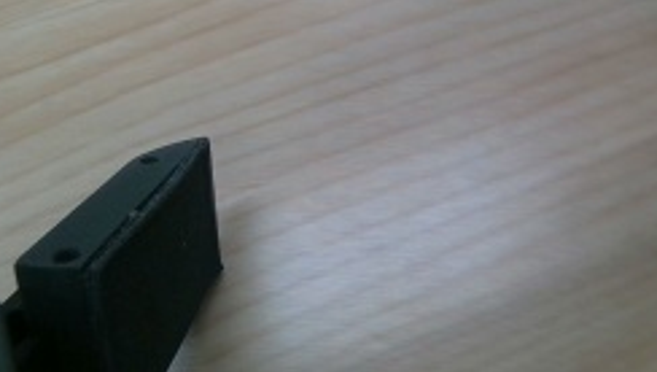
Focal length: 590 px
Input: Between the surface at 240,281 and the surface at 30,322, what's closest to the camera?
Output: The surface at 30,322.
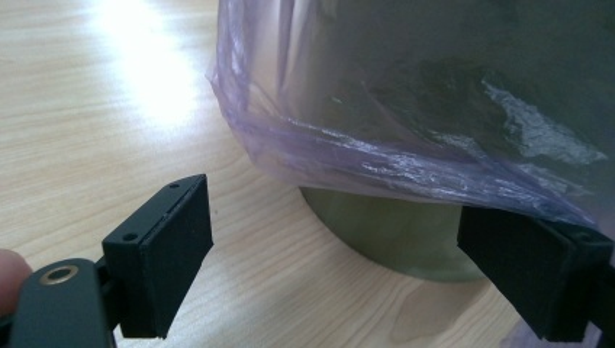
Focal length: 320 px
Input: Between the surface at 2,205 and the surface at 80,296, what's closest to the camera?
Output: The surface at 80,296.
